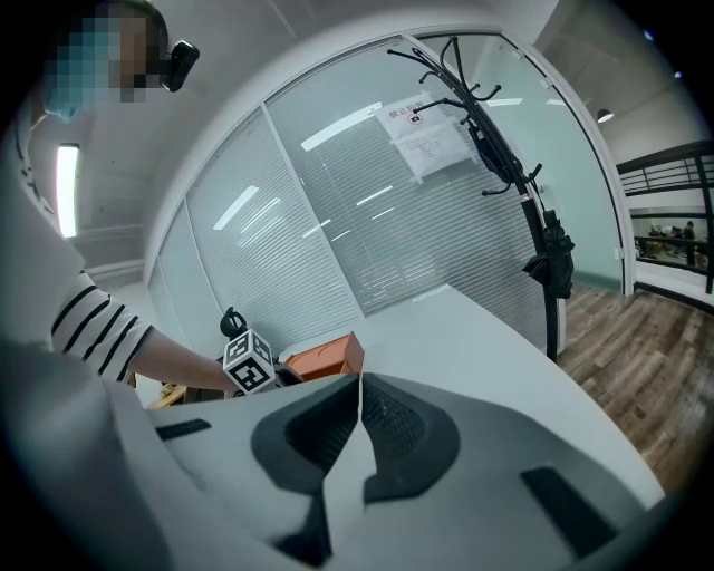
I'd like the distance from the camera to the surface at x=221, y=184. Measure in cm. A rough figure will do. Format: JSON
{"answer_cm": 93}
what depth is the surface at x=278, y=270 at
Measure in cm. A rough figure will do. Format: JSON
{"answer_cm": 95}
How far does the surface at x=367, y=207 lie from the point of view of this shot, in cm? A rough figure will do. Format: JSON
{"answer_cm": 78}
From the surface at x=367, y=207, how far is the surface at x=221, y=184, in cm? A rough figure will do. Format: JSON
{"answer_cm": 114}
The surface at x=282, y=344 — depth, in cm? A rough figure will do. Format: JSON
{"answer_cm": 106}
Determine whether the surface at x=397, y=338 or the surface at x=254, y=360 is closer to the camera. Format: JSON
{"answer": "surface at x=254, y=360"}
